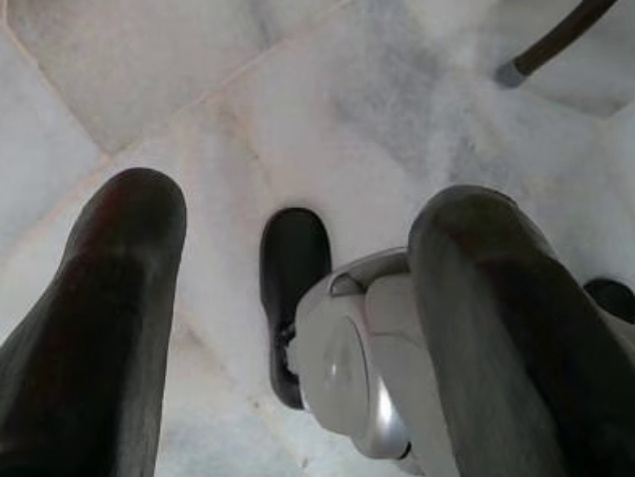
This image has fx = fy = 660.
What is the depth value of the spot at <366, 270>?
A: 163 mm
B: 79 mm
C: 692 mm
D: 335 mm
D
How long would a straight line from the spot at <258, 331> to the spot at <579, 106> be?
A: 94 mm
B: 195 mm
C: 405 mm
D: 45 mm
C
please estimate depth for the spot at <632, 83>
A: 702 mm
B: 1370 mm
A
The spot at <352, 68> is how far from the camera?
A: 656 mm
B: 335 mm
A
